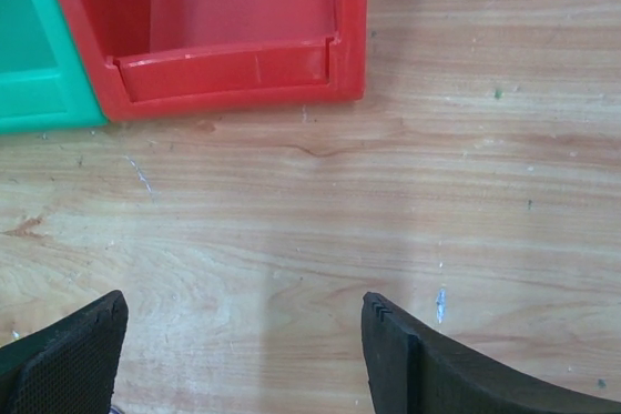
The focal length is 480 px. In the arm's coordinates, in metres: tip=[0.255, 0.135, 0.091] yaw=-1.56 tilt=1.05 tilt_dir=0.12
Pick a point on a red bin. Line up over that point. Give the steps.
Red bin: at (155, 68)
Spot straight below the gripper: (281, 311)
Offset right in the picture ≈ -0.048 m
Offset up in the picture ≈ 0.103 m
Picture right, in the arm's axes = (cos(yaw), sin(yaw)) = (cos(-1.56), sin(-1.56)) = (0.011, -1.000)
Picture up, in the arm's axes = (-sin(yaw), cos(yaw)) = (1.000, 0.011)
Move = offset right × picture right + offset up × picture up = -0.048 × (0.011, -1.000) + 0.103 × (1.000, 0.011) = (0.102, 0.049) m
New position = tip + move = (0.255, 0.135) + (0.102, 0.049) = (0.357, 0.184) m
Distance to move = √(0.102² + 0.049²) = 0.113 m
Already lined up (within 0.02 m)? 0.113 ≥ 0.02, so no
